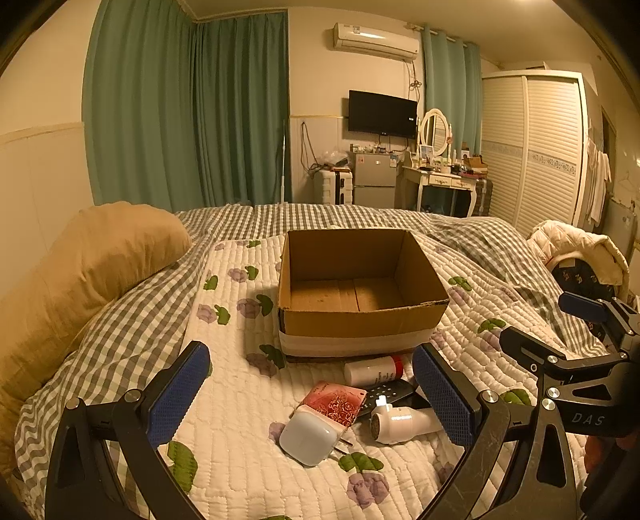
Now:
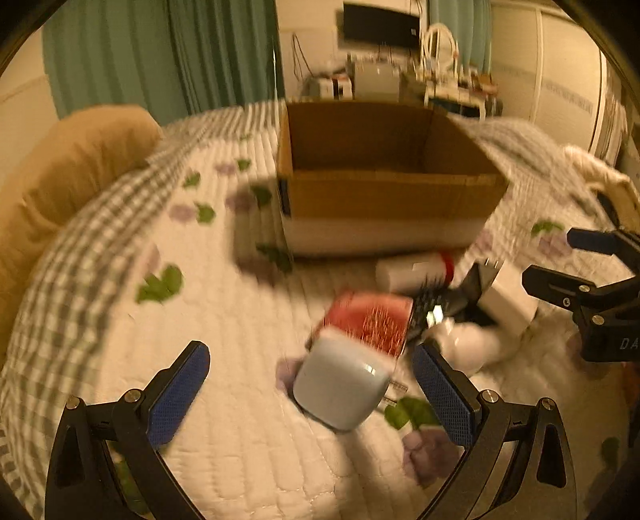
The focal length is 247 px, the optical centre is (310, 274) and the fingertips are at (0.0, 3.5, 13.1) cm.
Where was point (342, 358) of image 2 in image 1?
[310, 422]
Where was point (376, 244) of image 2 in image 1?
[345, 350]
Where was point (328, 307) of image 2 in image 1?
[307, 393]
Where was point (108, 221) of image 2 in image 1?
[151, 310]
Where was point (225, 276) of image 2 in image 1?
[238, 366]
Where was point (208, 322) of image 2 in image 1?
[228, 395]
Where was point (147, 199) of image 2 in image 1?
[179, 297]
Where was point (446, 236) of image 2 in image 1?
[398, 343]
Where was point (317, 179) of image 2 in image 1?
[304, 310]
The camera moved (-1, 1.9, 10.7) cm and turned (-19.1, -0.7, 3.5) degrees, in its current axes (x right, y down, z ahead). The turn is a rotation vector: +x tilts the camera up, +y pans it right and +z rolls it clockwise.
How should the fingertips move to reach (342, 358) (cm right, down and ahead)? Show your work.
In image 1: (310, 422)
Lens distortion: too large to triangulate
Depth ~ 12.7 cm
Right of the camera ~ 1.7 cm
Down from the camera ~ 4.6 cm
Offset = (right, down, depth) - fingertips = (1.7, 4.6, 12.7) - (0.0, 3.5, 13.1) = (1.7, 1.1, -0.4) cm
Between the fingers? yes
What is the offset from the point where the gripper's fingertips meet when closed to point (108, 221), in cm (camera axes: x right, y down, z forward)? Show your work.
In image 1: (151, 310)
Lens distortion: too large to triangulate
Depth ~ 16.8 cm
Right of the camera ~ -18.8 cm
Down from the camera ~ -4.9 cm
Offset = (right, down, depth) - fingertips = (-18.8, -4.9, 16.8) - (0.0, 3.5, 13.1) = (-18.8, -8.4, 3.7) cm
Between the fingers? no
